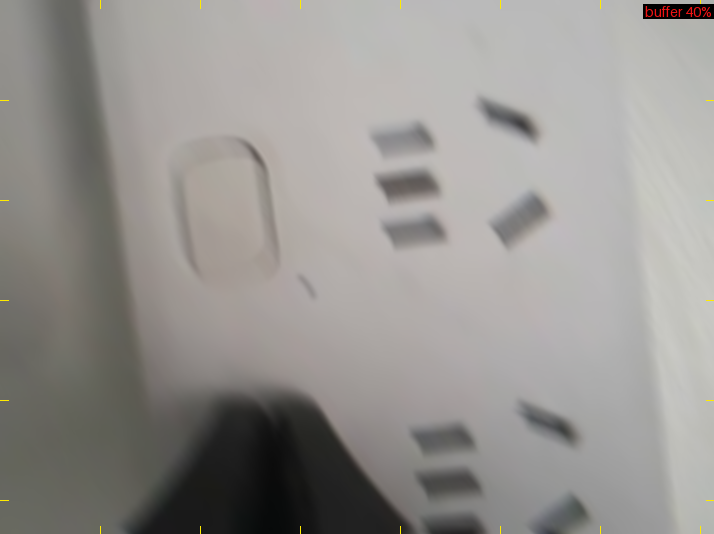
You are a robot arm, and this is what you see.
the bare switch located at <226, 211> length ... 2 centimeters
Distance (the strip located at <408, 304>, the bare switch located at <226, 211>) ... 3 centimeters
